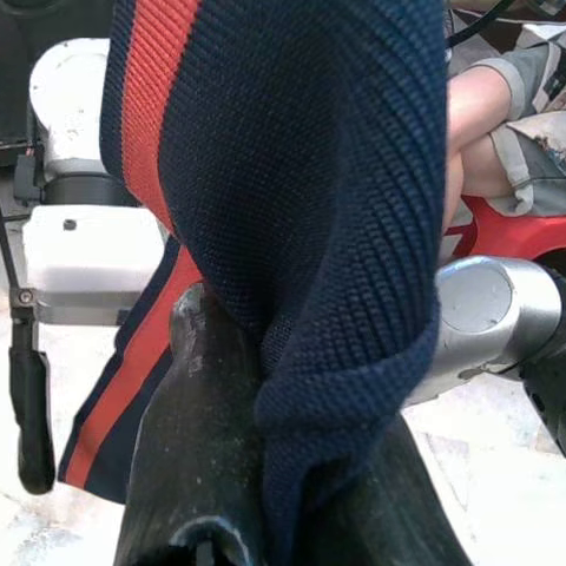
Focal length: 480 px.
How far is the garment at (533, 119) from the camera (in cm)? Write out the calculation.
Real size ≈ 28.2 cm
Edges: (533, 47), (533, 215)
Apparent size = 215 - 47 = 168 px
Distance from the camera = focal length * real size / apparent size = 480 * 28.2 / 168 = 80.6 cm
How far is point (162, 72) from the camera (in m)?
0.069
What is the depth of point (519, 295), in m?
0.313
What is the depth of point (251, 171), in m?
0.063
